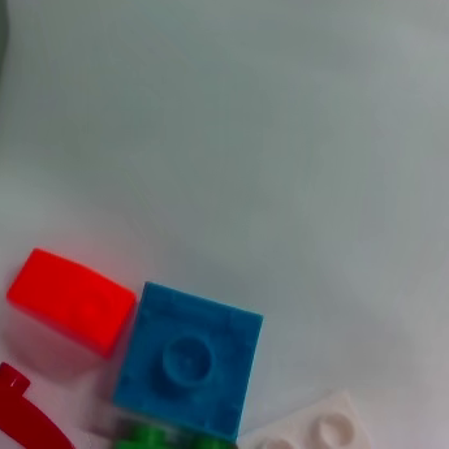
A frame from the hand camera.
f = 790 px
If you nudge a selection box from the red block at (56, 289) to the blue square brick at (186, 370) on this image using arrow keys, do you press left or right? Answer: right
If you read the image row by row starting at the bottom edge, which of the red block at (56, 289) or the blue square brick at (186, 370) comes up first? Answer: the blue square brick
If you nudge a selection box from the blue square brick at (186, 370) to the red block at (56, 289) on this image using arrow keys, do you press right or left? Answer: left
